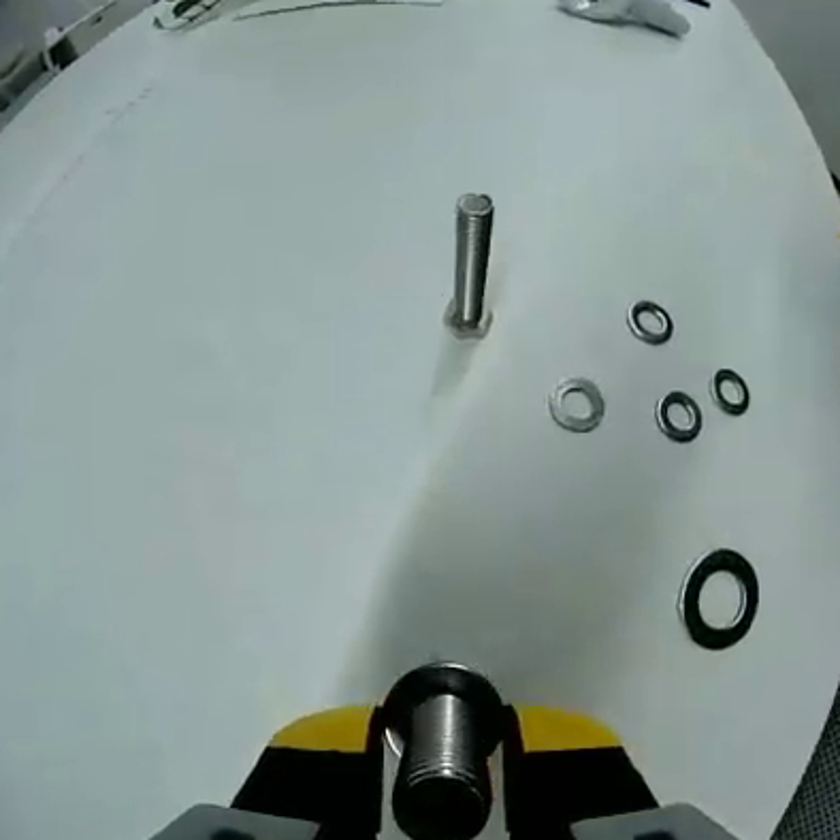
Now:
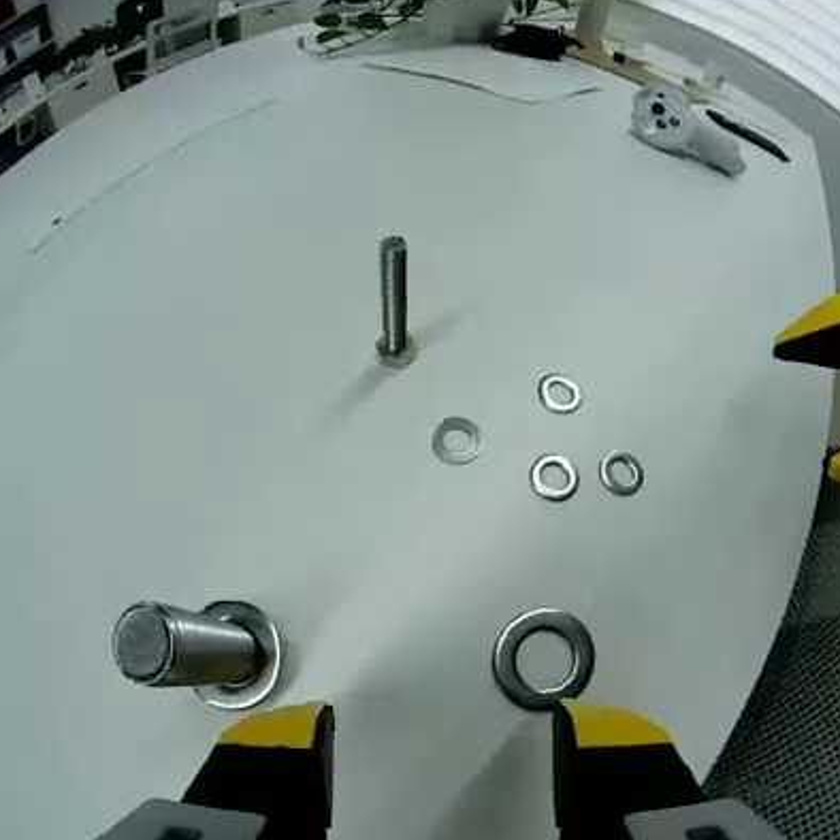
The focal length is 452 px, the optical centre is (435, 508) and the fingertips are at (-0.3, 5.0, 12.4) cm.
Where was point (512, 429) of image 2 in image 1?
[623, 375]
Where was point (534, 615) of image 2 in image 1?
[704, 558]
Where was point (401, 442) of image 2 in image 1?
[525, 421]
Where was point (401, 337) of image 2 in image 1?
[478, 306]
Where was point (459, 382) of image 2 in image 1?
[553, 339]
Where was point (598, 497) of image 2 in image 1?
[720, 423]
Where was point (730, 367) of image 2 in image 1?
[769, 247]
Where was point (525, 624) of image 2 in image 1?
[699, 570]
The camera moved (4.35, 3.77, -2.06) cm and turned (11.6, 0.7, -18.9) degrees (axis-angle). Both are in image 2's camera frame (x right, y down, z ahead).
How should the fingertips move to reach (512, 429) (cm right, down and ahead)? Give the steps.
In image 1: (623, 375)
Lens distortion: too large to triangulate
Estimated depth ≈ 17.5 cm
Right of the camera = (x − centre x) × depth ÷ focal length = (512 − 435) × 17.5 ÷ 452 = 3.0 cm
Down from the camera = (y − centre y) × depth ÷ focal length = (429 − 508) × 17.5 ÷ 452 = -3.1 cm
From the fingertips = (right, down, depth) − fingertips = (3.0, -3.1, 17.5) − (-0.3, 5.0, 12.4) = (3.3, -8.1, 5.1) cm
Between the fingers? no
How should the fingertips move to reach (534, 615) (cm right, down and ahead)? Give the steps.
In image 1: (704, 558)
Lens distortion: too large to triangulate
Estimated depth ≈ 15.1 cm
Right of the camera ≈ 3.4 cm
Down from the camera ≈ 3.7 cm
From the fingertips = (right, down, depth) − fingertips = (3.4, 3.7, 15.1) − (-0.3, 5.0, 12.4) = (3.7, -1.3, 2.7) cm
Between the fingers? no
